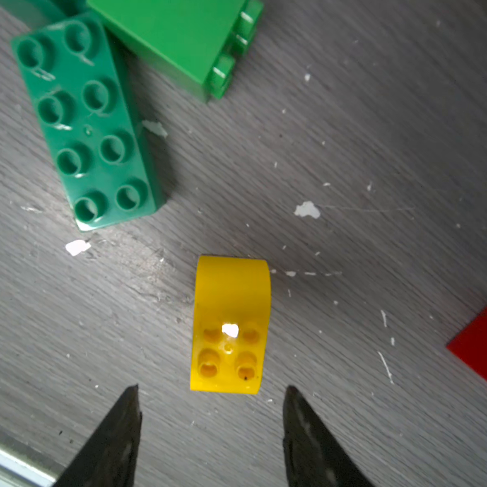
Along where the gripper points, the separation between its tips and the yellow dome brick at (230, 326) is 2.3 centimeters.
